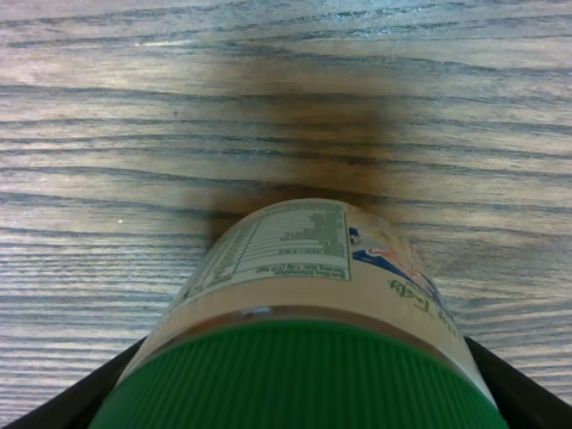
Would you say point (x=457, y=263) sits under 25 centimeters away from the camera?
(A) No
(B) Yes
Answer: (B) Yes
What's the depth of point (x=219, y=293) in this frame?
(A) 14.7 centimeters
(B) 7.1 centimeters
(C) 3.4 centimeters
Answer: (B) 7.1 centimeters
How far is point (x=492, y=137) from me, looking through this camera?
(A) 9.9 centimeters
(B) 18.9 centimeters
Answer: (A) 9.9 centimeters
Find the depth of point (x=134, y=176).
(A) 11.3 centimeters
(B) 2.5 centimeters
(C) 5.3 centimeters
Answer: (A) 11.3 centimeters
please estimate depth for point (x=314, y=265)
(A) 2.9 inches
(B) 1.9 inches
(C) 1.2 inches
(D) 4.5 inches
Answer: (A) 2.9 inches
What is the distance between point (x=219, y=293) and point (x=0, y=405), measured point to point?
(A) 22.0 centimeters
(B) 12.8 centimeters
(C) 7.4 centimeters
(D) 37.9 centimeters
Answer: (B) 12.8 centimeters
